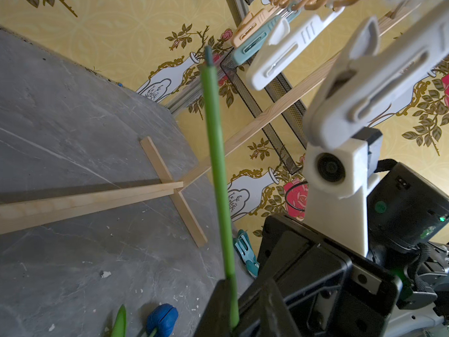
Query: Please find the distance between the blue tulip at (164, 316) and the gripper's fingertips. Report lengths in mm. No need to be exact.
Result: approx. 252mm
